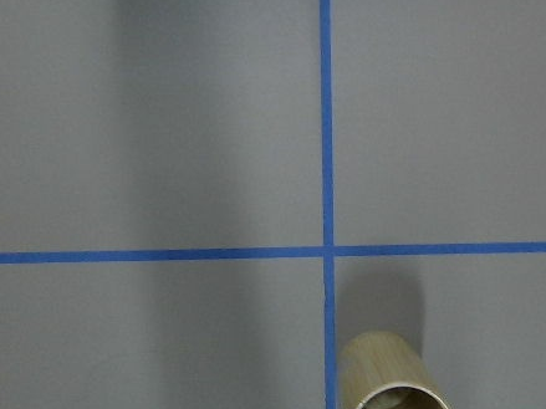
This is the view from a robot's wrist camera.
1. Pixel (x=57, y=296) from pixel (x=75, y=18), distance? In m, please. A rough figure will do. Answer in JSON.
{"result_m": 0.26}
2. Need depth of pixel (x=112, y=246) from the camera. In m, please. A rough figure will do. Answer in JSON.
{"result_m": 0.55}
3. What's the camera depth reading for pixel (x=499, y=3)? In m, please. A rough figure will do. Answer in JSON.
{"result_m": 0.51}
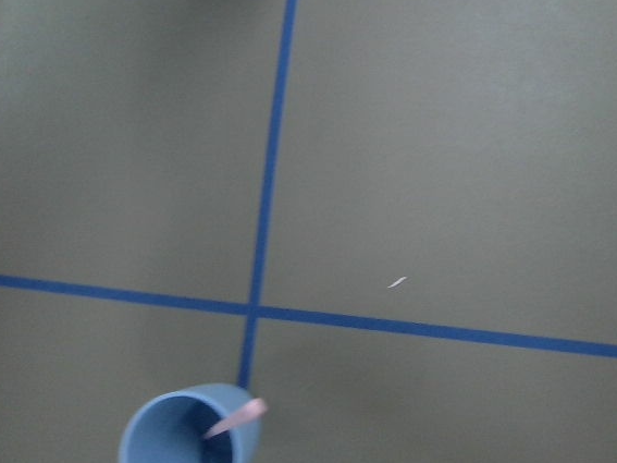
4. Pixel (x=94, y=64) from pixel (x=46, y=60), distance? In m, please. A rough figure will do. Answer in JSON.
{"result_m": 0.05}
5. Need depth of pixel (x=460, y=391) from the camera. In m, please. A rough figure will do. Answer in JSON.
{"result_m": 0.40}
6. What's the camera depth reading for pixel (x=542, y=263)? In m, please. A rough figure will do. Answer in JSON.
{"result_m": 0.41}
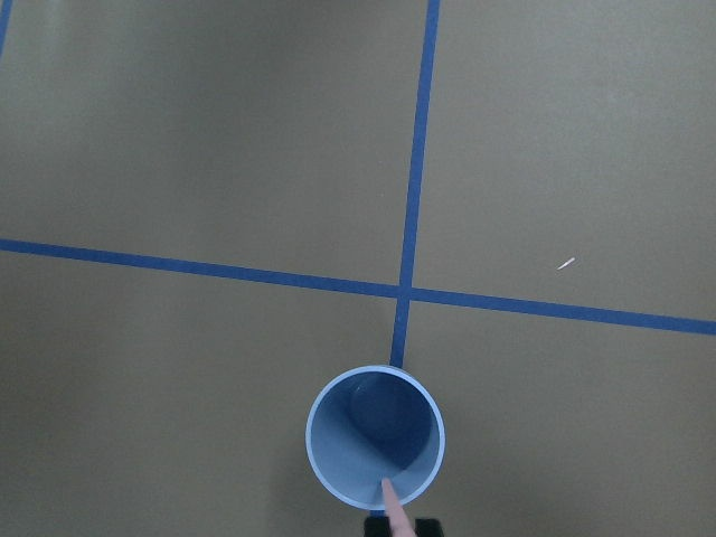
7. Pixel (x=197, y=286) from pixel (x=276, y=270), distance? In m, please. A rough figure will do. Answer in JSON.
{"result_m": 0.07}
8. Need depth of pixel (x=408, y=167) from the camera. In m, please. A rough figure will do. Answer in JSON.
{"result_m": 0.42}
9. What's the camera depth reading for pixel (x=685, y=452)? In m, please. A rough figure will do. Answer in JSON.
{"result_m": 0.37}
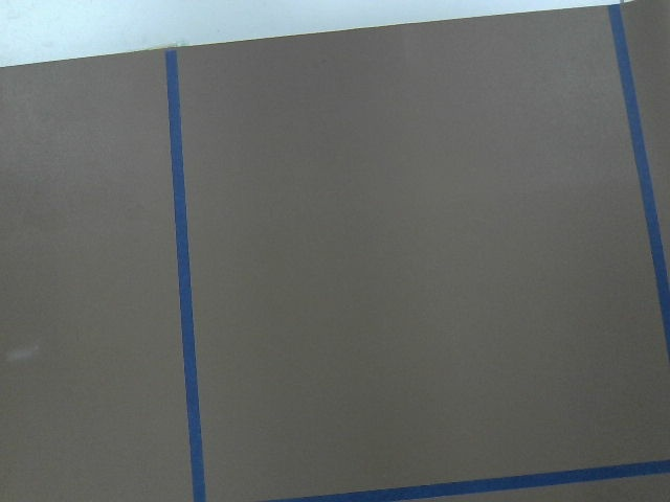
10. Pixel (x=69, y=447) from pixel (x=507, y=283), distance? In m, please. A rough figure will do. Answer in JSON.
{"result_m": 0.39}
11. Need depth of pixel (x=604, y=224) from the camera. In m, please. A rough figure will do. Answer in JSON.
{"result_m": 0.42}
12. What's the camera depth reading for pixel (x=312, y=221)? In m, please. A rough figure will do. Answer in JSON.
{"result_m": 0.42}
